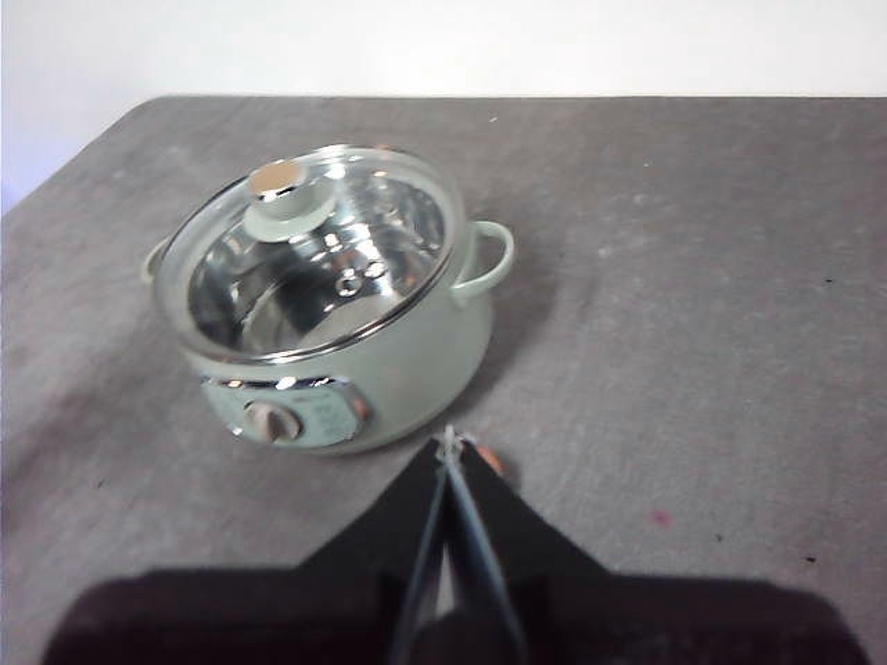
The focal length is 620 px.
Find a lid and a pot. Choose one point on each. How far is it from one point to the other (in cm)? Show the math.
Lid: pixel (312, 250), depth: about 54.1 cm
Pot: pixel (322, 294), depth: about 56.0 cm
Gap in the image plane: about 3.8 cm
Depth gap = 56.0 - 54.1 = 1.9 cm
Straight-line distance = sqrt(gap in the image plane^2 + depth gap^2) = sqrt(3.8^2 + 1.9^2) = 4.2 cm
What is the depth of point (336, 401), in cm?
41.3
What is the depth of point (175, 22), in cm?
91.0
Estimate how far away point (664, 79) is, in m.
0.728
